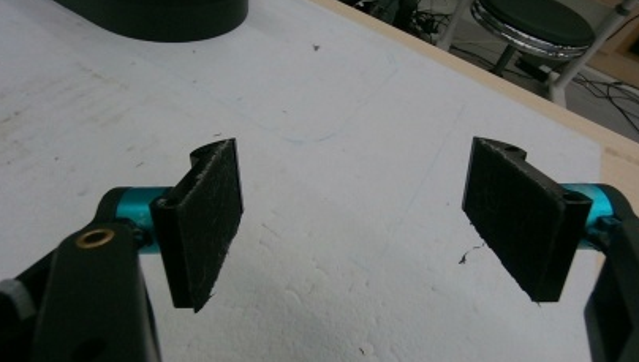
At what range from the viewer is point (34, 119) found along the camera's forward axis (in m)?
0.212

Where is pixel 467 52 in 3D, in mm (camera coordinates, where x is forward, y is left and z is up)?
(1676, -731, 633)

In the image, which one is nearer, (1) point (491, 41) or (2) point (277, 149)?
(2) point (277, 149)

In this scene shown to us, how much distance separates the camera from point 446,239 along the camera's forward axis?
0.211 metres

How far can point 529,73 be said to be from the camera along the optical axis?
166.5cm

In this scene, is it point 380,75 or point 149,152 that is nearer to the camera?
point 149,152

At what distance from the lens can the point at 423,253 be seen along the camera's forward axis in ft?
0.660

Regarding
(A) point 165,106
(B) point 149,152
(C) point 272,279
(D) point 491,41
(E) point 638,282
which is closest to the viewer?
(E) point 638,282

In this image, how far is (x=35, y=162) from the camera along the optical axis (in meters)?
0.193

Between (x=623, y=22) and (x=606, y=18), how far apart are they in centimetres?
73.5

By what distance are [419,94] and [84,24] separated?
292 mm

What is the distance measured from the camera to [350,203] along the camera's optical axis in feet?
0.707

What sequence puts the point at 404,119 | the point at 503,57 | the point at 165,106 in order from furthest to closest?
1. the point at 503,57
2. the point at 404,119
3. the point at 165,106

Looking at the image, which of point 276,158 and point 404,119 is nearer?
point 276,158

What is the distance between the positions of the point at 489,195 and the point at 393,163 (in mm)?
147

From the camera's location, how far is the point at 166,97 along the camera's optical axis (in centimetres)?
24.5

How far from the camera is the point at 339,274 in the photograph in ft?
0.602

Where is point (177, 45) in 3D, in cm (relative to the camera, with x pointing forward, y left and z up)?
(28.9, 11.9, 11.5)

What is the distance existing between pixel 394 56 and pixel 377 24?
0.266ft

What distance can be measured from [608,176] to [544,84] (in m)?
1.634

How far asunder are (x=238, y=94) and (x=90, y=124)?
9.9 centimetres

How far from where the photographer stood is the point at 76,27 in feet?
0.922

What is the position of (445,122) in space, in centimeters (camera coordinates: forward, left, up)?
(28.9, -10.7, 5.0)
